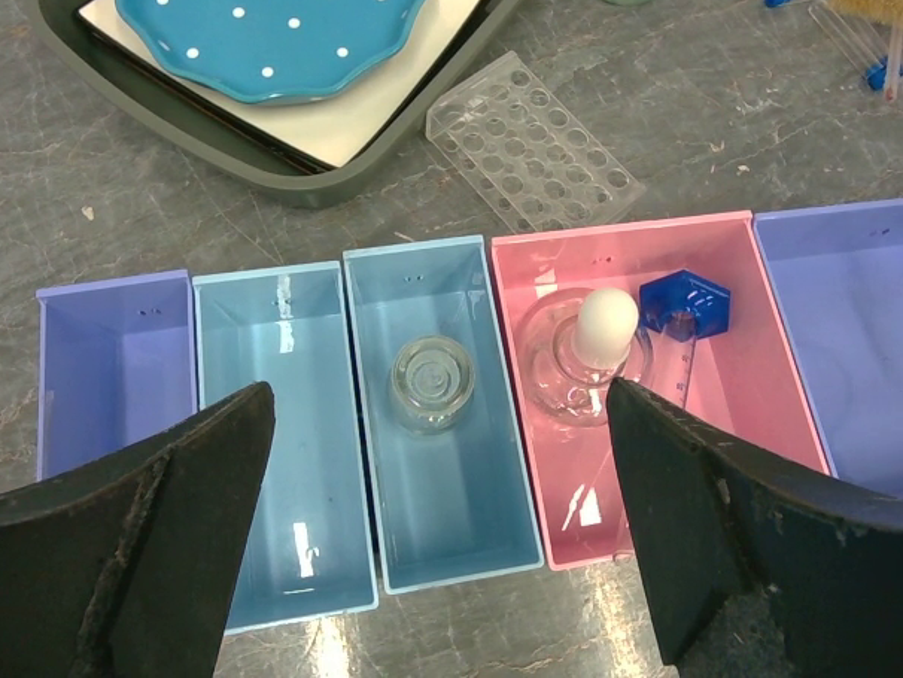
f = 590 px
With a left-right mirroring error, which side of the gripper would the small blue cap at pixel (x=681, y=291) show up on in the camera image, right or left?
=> Left.
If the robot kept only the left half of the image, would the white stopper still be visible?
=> No.
